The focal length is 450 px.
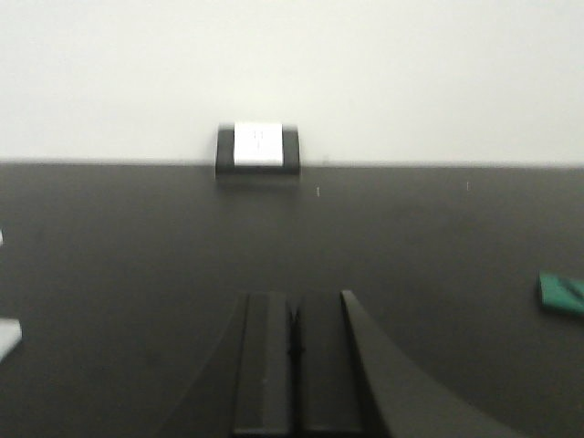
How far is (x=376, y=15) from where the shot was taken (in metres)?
0.778

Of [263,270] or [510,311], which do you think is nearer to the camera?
[510,311]

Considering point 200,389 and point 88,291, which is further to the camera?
point 88,291

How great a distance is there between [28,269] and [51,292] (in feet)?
0.196

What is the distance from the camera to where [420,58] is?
0.813 m

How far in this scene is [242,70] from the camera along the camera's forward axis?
797 mm

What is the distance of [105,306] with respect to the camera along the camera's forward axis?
0.414 meters

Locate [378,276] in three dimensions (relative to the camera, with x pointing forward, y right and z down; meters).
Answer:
(0.473, 0.092, 0.075)

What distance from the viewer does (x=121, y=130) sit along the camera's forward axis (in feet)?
2.703

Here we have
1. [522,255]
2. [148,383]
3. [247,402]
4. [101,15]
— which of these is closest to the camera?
[247,402]

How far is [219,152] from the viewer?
0.772 metres

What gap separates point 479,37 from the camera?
2.641 ft

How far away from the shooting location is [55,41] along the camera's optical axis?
2.479 feet

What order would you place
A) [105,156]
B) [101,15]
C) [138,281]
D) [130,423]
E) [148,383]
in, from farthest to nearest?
1. [105,156]
2. [101,15]
3. [138,281]
4. [148,383]
5. [130,423]

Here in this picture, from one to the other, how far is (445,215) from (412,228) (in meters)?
0.073

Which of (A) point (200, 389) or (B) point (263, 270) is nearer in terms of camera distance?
(A) point (200, 389)

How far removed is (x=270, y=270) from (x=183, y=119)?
44.9 centimetres

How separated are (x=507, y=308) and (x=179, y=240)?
35.9cm

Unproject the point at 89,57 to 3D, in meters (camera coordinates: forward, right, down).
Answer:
(0.770, -0.340, -0.251)

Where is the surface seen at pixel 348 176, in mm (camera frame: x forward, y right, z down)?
(760, 97, -48)

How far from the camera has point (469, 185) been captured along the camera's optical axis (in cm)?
73.3

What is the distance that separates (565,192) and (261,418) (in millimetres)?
787

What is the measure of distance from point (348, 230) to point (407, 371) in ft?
1.626
